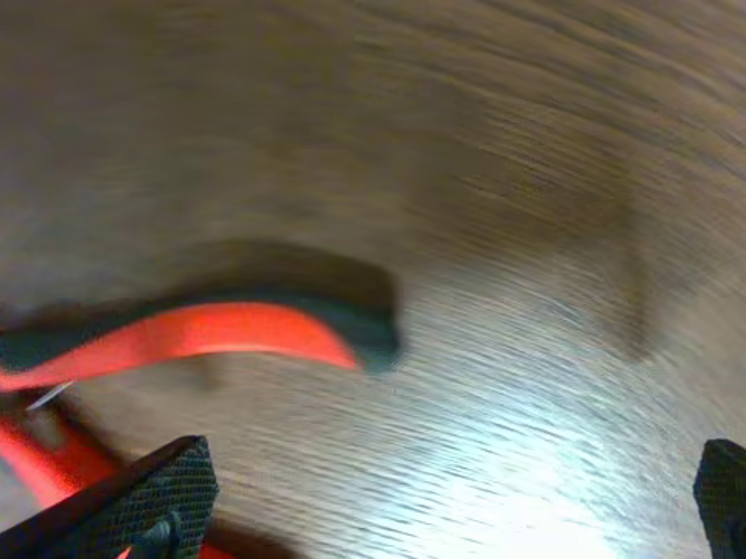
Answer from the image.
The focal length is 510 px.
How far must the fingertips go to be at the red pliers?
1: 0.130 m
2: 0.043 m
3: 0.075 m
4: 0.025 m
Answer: 2
